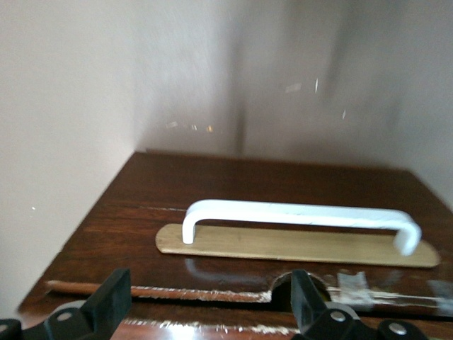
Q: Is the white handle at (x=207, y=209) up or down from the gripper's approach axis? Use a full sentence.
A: In the gripper's frame, pointing straight at the white handle at (x=207, y=209) requires the gripper to move up.
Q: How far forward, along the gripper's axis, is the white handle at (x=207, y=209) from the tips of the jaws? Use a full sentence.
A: Counting only the direction the gripper points, the white handle at (x=207, y=209) is ahead of the jaw tips by 0.017 meters.
